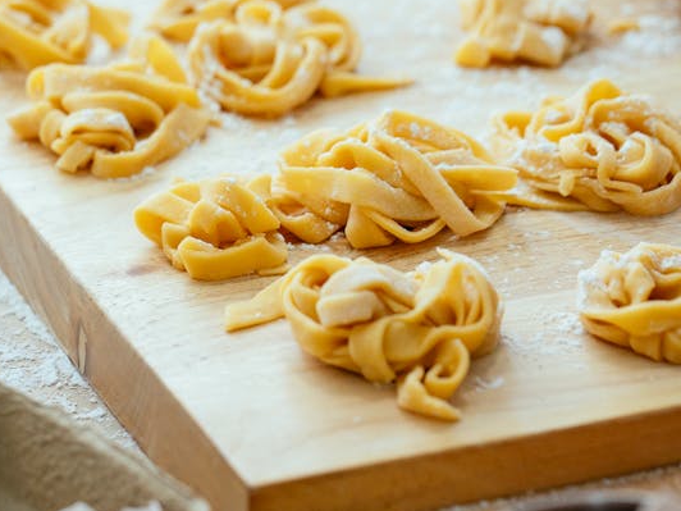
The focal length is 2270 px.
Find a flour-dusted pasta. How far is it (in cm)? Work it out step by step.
Location: (388, 322)
Edge pixels: (229, 306), (498, 340)
Apparent size = sqrt((498 - 229)^2 + (340 - 306)^2) = 271 px
True size ≈ 8.2 cm
Distance from the camera = focal length * true size / apparent size = 2270 * 8.2 / 271 = 68.7 cm
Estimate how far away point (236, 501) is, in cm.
65.2
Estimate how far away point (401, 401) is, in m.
0.673
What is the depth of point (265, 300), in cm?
72.5
